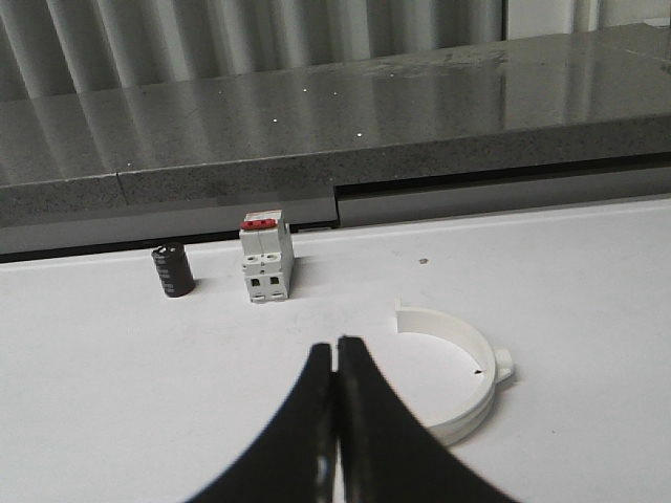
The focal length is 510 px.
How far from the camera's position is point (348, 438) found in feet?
0.296

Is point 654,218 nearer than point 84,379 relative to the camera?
No

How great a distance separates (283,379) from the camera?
385 millimetres

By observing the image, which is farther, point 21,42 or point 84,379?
point 21,42

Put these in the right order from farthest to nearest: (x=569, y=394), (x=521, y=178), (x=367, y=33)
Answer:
(x=367, y=33)
(x=521, y=178)
(x=569, y=394)

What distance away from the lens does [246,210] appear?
582mm

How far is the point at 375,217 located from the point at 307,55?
56.1 centimetres

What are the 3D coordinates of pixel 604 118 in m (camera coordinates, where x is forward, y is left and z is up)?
(0.531, -0.278, 0.123)

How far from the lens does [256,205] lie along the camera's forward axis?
1.898 ft

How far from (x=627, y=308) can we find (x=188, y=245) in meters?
0.447

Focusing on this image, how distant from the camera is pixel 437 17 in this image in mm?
985

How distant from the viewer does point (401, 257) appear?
1.723 feet

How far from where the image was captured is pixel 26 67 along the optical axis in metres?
1.057

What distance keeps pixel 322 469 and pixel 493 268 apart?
44.3 centimetres

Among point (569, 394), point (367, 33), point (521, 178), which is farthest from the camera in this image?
point (367, 33)

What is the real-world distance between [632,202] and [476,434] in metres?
0.381

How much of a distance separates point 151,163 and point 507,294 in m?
0.396

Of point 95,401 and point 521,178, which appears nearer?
point 95,401

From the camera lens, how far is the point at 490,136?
0.535 metres

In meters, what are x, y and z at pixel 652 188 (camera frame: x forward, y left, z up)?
(0.570, -0.351, 0.056)

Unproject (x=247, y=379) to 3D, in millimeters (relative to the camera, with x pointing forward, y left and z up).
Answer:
(390, 63, -106)

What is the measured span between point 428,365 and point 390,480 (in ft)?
1.080

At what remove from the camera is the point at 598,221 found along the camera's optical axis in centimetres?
54.0
